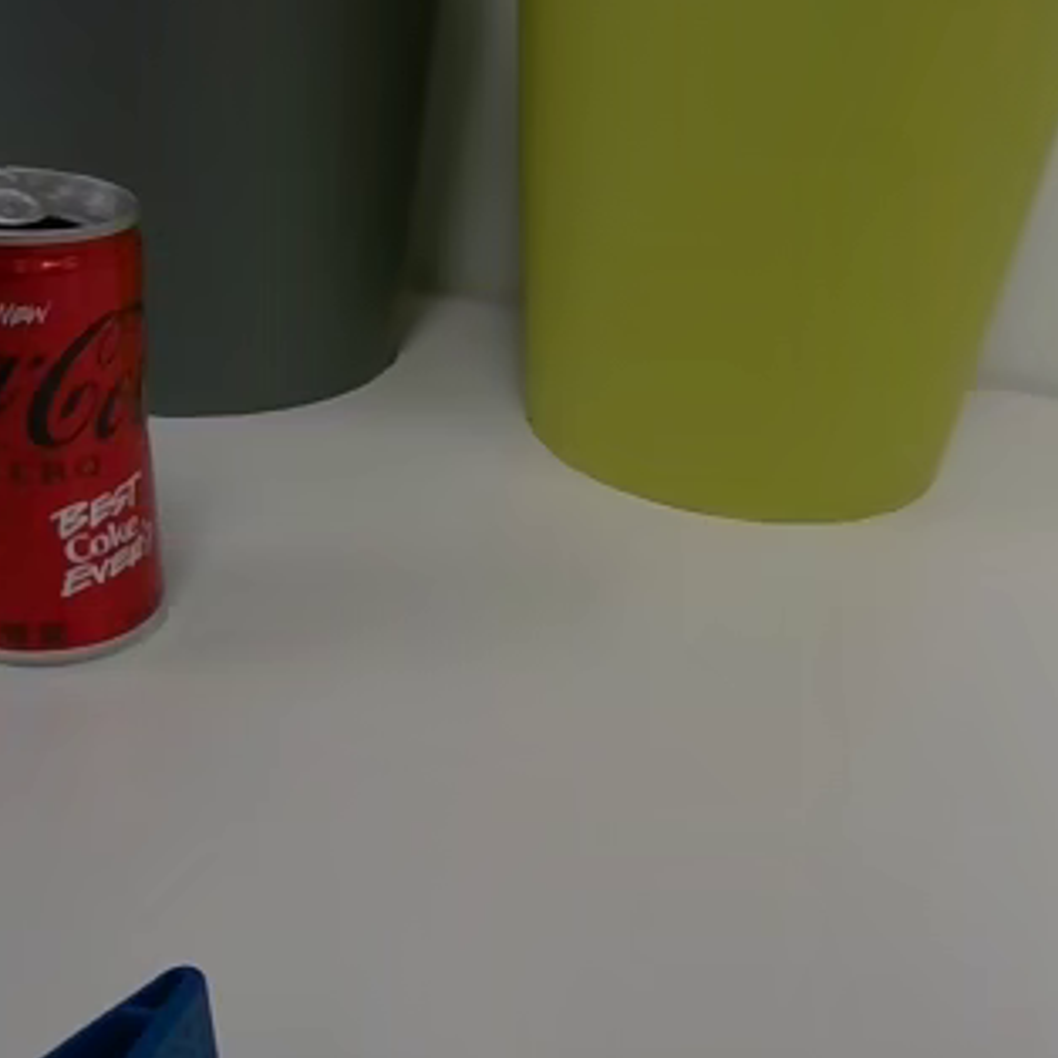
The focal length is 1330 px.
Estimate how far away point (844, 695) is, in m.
0.354
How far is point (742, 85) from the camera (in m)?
0.358
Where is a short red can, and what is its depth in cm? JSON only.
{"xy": [25, 412], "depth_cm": 27.9}
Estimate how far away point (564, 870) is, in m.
0.280
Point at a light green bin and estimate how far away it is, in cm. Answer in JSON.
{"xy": [803, 82], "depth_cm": 35.5}
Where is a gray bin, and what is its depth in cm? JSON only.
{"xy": [170, 1], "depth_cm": 36.8}
